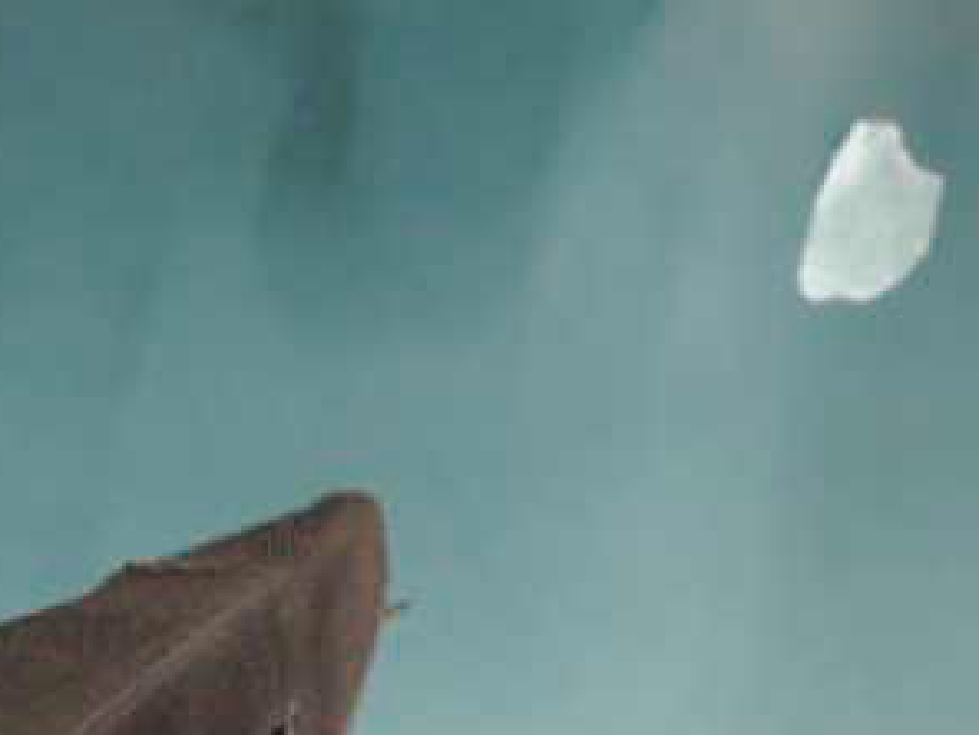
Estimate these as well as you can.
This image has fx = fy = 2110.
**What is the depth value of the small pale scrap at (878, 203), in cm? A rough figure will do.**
20 centimetres.

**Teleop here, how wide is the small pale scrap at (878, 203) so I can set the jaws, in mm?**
12 millimetres.

